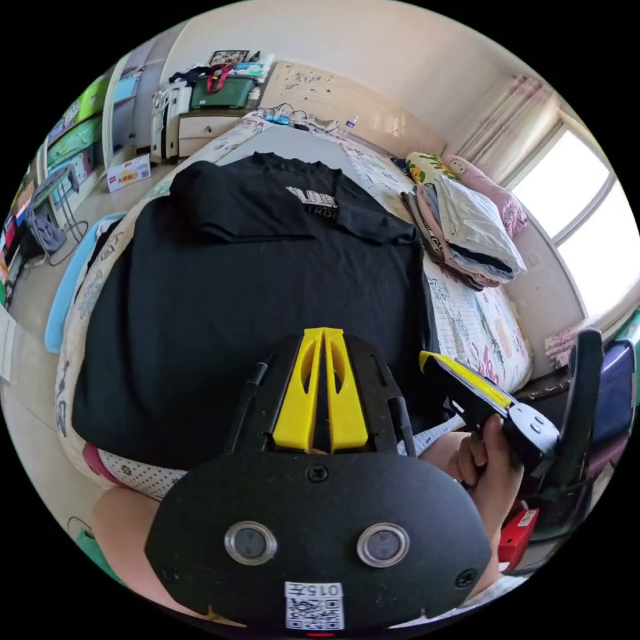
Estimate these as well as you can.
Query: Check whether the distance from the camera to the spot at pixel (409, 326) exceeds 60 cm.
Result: no
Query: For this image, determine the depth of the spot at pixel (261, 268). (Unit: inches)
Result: 8.8 in
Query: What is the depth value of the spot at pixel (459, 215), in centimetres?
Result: 42.9 cm
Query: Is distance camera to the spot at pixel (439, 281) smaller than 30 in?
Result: yes
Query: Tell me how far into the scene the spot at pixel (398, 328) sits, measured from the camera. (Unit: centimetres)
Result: 26.9 cm
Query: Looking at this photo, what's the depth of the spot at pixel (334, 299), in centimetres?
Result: 24.6 cm
